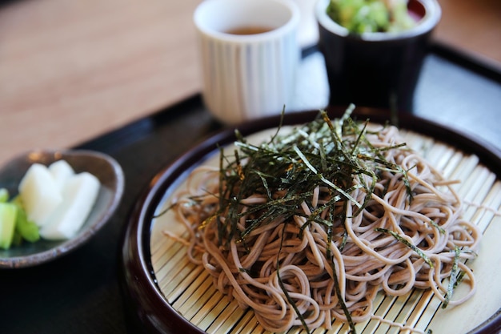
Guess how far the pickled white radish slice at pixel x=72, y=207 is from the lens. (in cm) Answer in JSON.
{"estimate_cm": 44.0}
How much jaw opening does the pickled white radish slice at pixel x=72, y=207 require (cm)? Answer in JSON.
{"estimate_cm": 1.6}
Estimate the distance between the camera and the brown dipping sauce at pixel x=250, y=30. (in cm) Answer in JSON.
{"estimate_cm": 51.6}
